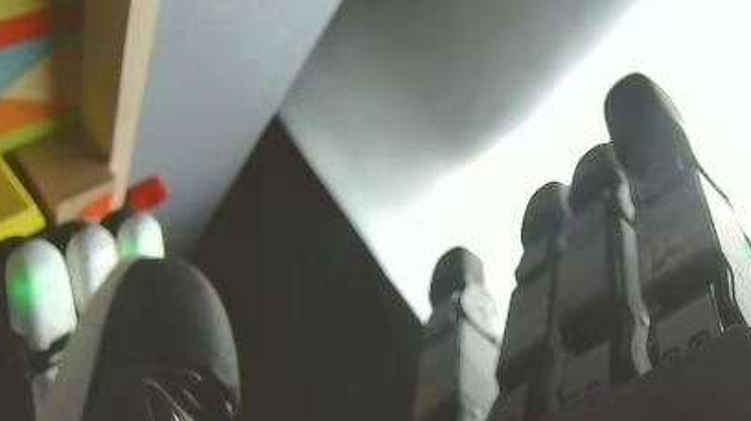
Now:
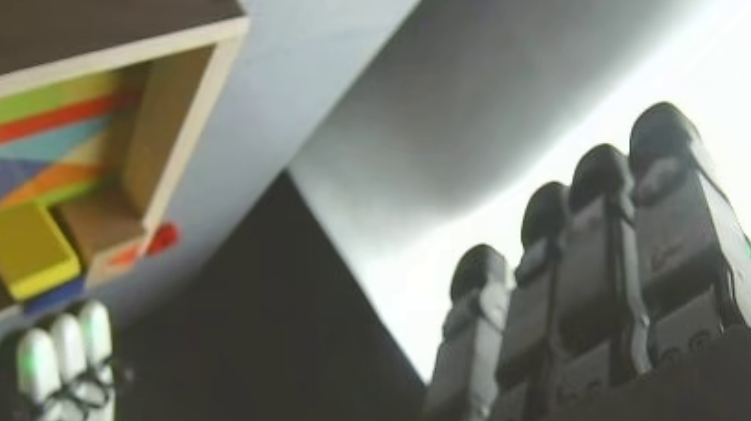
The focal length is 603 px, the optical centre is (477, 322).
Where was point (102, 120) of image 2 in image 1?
[40, 43]
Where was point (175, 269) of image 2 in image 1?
[168, 231]
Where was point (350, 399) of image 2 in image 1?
[362, 360]
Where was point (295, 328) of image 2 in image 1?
[302, 289]
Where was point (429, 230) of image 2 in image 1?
[438, 180]
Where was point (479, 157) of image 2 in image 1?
[483, 95]
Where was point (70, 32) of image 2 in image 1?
out of view
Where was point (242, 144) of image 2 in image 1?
[220, 82]
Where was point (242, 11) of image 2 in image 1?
out of view
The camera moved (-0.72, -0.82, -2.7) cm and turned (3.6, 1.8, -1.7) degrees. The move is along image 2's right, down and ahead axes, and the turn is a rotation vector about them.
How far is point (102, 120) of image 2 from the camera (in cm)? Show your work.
Match in image 1: (40, 43)
Lens distortion: small
Without the rotation = (40, 43) rotated by (-3.6, -1.8, 1.7) degrees = (31, 69)
Shift in x = 31 - 102 = -71 px
Pixels from centre = 31 - 477 = -446 px
Depth = (focal length · move right - pixels from centre · move ahead) / shift = (603 · (-0.72) - (-446) · (-2.7)) / (-71) = (-434.16 - 1204.2) / (-71) = -1638.36 / (-71) = 23.1 cm
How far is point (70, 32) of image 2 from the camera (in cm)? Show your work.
Match in image 1: out of view, so can't triangulate
Depth ≈ 14.1 cm
